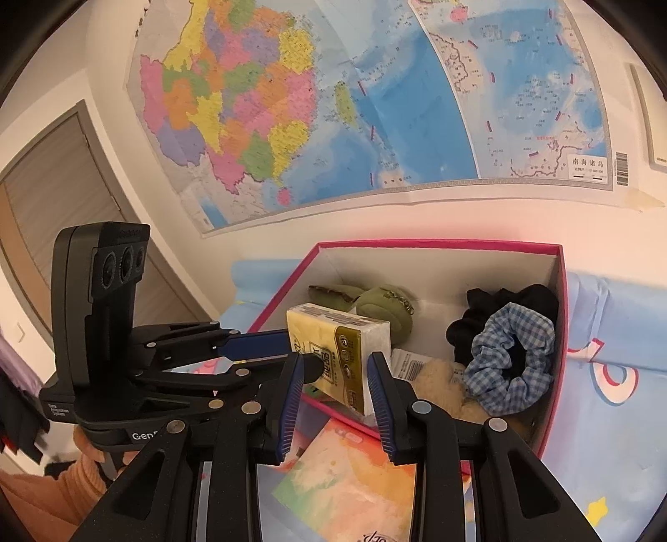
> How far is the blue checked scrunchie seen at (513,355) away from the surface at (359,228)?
0.236 m.
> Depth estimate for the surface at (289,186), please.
0.339 m.
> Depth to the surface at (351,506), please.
0.126 m.
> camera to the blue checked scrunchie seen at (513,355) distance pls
0.153 m.
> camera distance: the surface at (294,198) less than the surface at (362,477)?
No.
